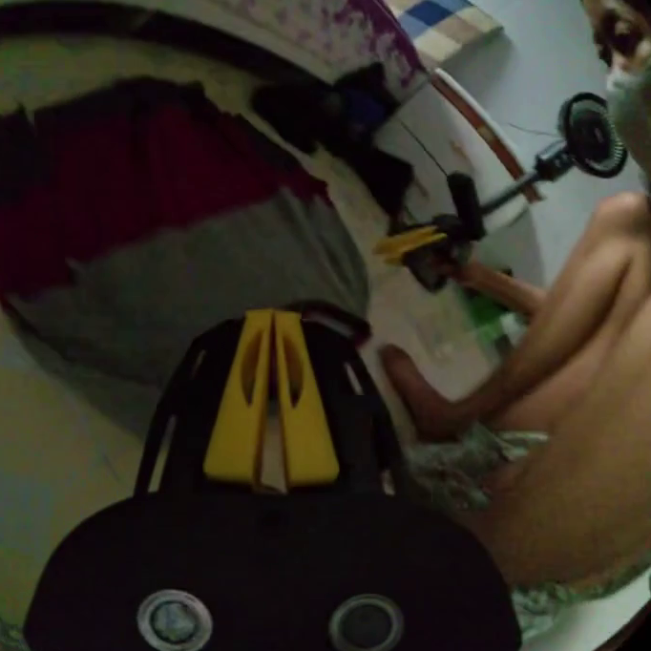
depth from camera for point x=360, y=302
The camera is separated from point x=360, y=302 by 24.9 in.
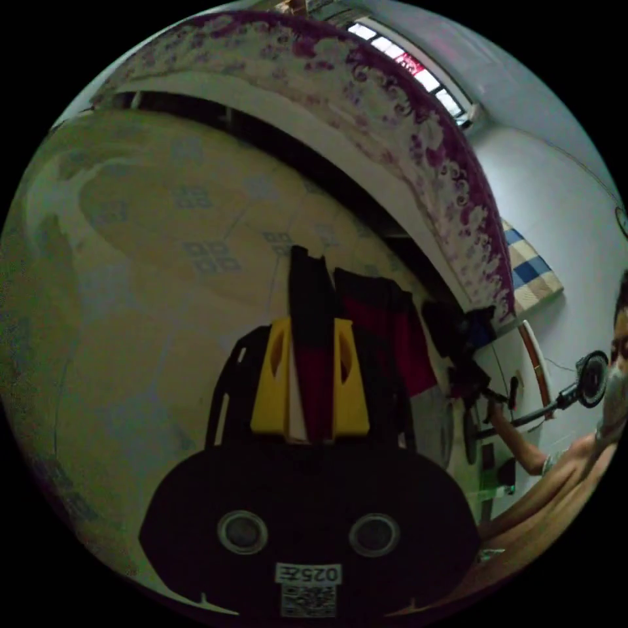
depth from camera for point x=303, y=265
The camera is separated from point x=303, y=265 by 18.0 in.
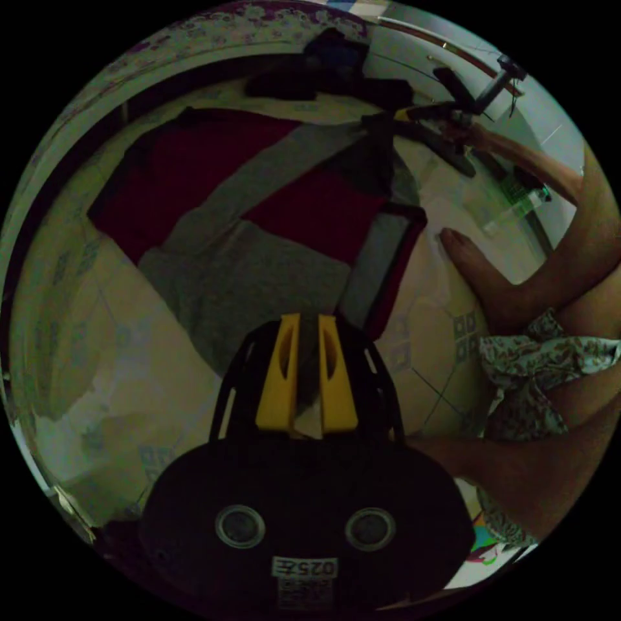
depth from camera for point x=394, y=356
The camera is separated from point x=394, y=356 by 9.7 in.
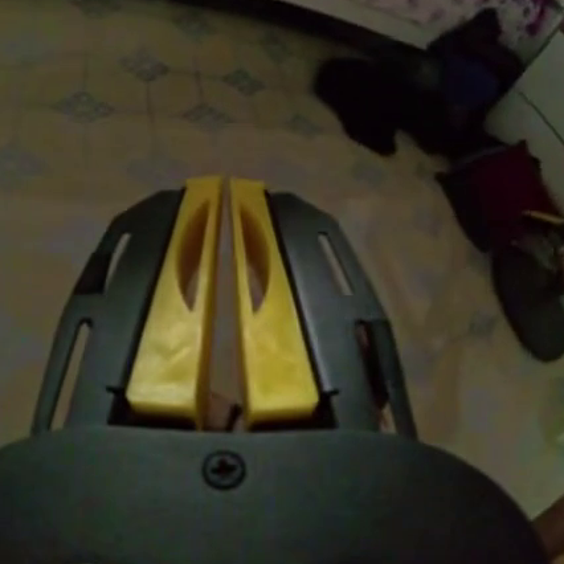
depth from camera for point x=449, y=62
The camera is separated from point x=449, y=62 by 39.3 in.
